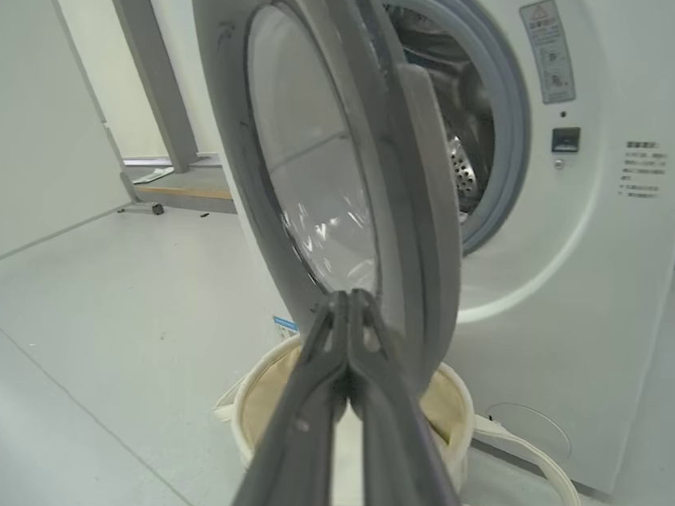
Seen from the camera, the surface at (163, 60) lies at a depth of 217.6 centimetres.
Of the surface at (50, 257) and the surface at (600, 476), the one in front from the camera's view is the surface at (600, 476).
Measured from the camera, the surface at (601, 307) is 37.8 centimetres away.
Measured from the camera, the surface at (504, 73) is 34.6 centimetres away.
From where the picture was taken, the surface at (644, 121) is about 29.0 centimetres away.
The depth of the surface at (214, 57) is 49.5 centimetres.
